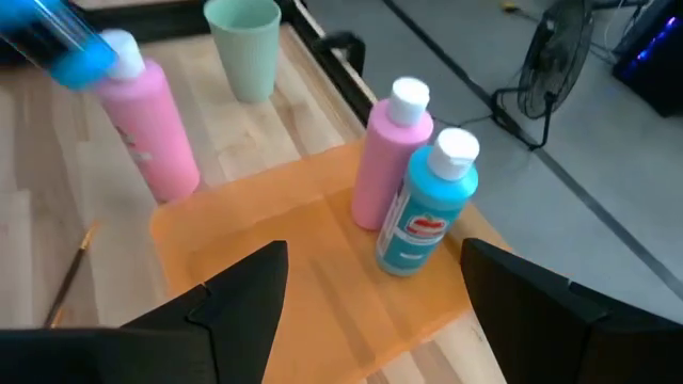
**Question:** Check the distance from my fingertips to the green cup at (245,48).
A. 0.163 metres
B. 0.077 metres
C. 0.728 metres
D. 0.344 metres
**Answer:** D.

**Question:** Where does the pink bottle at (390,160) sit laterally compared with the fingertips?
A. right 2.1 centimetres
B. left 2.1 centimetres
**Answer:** A.

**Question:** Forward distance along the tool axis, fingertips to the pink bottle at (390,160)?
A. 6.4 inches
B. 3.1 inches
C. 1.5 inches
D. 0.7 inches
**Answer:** A.

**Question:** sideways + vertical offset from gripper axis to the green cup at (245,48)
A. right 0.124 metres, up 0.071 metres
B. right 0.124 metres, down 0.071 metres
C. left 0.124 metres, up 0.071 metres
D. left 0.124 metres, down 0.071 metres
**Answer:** C.

